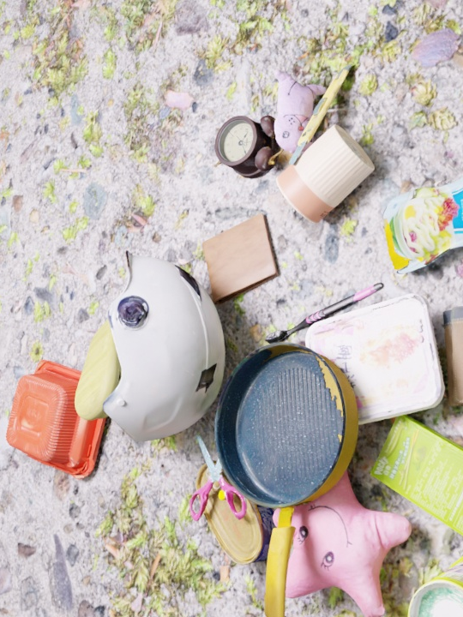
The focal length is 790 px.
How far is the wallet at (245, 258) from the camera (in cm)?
113.6
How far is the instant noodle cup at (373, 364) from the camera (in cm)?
95.8
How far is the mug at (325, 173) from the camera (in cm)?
104.7
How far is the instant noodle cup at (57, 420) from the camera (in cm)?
125.9
